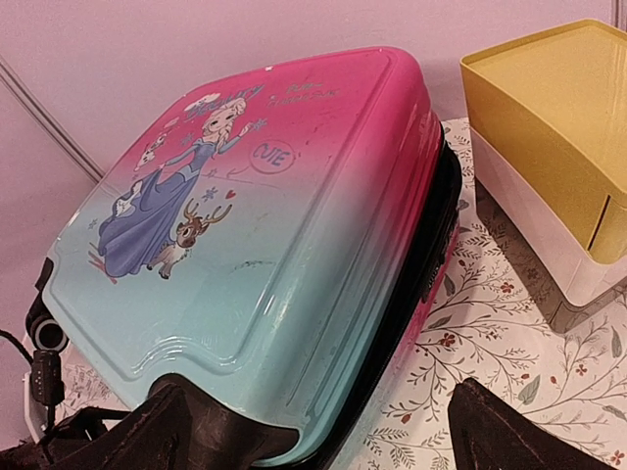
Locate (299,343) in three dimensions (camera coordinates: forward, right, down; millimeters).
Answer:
(171, -9, 58)

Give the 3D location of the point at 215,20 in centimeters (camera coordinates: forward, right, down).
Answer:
(44.1, -16.0, -34.1)

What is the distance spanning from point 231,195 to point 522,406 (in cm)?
32.8

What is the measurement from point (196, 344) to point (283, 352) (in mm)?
52

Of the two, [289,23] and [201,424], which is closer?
[201,424]

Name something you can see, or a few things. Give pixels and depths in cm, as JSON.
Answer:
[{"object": "yellow box", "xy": [549, 127], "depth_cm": 17.2}]

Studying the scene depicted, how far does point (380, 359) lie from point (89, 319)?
0.23 metres

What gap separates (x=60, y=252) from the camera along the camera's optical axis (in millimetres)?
311

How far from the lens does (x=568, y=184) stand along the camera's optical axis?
17.6 cm

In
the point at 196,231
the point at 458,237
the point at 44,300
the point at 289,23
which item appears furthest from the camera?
the point at 289,23

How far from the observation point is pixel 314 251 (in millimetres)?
186

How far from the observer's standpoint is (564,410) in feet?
0.75

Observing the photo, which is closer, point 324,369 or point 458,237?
point 324,369

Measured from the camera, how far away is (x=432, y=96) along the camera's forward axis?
49.7cm

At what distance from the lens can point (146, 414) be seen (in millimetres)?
71

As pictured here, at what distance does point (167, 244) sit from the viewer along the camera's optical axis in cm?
23.6

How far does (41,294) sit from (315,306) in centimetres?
34.1

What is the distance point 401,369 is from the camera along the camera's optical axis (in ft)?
1.08
